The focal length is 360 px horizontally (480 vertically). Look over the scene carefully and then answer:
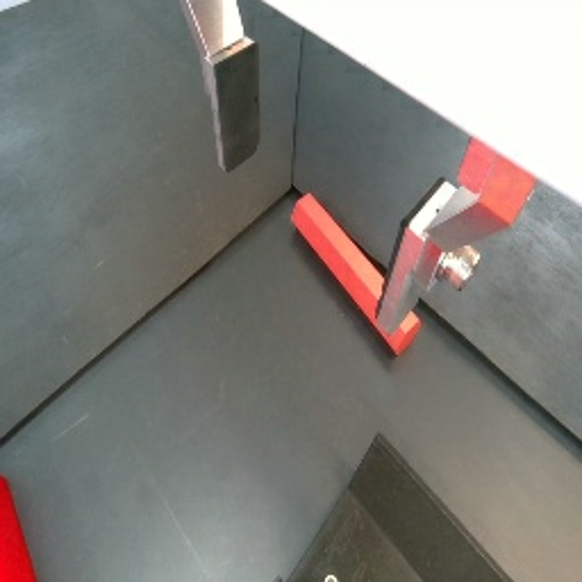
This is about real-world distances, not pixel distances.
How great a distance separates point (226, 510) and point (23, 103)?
0.283m

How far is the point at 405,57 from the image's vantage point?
75mm

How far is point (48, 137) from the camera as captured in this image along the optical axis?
285mm

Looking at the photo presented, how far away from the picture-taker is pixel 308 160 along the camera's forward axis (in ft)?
1.305

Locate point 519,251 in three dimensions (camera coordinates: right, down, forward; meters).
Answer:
(0.198, -0.027, 0.296)

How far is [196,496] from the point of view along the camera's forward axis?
0.265m

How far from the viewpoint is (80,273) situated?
301mm

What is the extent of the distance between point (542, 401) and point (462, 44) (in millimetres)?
299

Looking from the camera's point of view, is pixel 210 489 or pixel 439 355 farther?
pixel 439 355

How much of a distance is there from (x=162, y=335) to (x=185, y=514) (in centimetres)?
12.2

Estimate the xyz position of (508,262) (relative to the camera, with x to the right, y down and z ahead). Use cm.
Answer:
(19.0, -2.0, 30.0)

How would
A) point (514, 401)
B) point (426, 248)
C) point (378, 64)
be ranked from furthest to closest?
point (514, 401) → point (426, 248) → point (378, 64)

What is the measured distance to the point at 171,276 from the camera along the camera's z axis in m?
0.341

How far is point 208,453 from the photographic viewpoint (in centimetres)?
28.0

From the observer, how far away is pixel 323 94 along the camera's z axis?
388mm

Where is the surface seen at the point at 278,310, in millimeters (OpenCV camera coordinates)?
(-5, 12, 342)

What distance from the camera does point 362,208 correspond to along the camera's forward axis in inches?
14.37

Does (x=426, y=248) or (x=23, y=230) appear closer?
(x=426, y=248)

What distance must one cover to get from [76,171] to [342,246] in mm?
237

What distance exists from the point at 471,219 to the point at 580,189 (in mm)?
29

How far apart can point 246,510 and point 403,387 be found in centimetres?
15.0

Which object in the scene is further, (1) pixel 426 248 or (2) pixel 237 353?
(2) pixel 237 353

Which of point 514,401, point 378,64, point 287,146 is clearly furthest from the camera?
point 287,146
